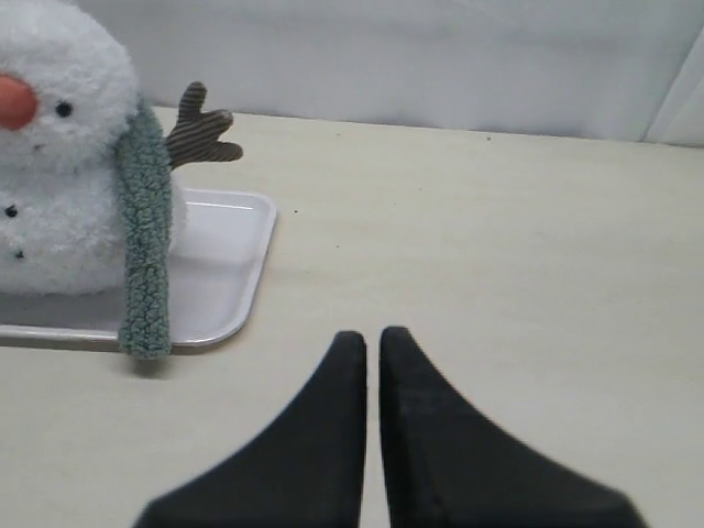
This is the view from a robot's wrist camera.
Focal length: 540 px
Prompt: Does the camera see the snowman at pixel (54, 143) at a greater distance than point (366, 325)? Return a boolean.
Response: False

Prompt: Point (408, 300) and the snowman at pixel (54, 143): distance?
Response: Roughly 25.6 centimeters

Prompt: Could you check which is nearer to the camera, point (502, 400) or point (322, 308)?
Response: Point (502, 400)

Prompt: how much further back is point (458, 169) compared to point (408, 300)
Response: Roughly 19.4 centimeters

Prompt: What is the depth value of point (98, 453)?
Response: Roughly 29.2 centimeters

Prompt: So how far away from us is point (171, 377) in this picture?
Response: Roughly 33.6 centimeters

